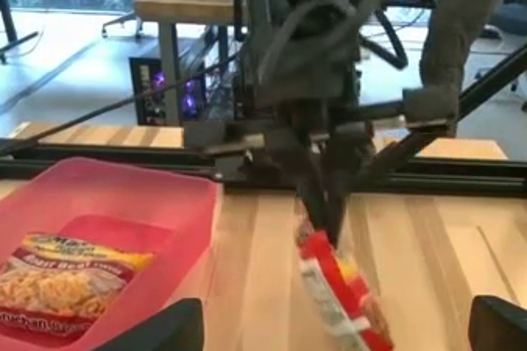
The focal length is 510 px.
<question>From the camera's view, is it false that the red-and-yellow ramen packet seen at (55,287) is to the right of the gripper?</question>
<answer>yes</answer>
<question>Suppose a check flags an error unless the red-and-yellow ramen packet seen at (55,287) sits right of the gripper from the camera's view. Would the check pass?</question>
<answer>no</answer>
